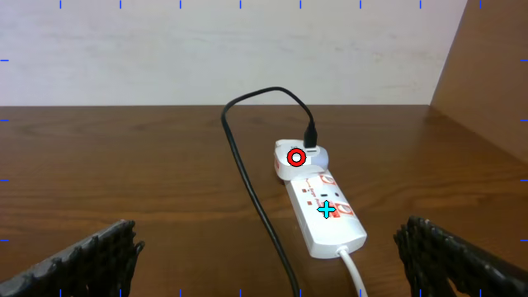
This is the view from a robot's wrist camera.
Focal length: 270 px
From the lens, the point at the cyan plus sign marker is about 30 centimeters away.
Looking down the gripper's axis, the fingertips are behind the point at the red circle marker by 24 centimeters.
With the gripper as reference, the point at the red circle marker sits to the right.
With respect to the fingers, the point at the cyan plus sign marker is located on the right.
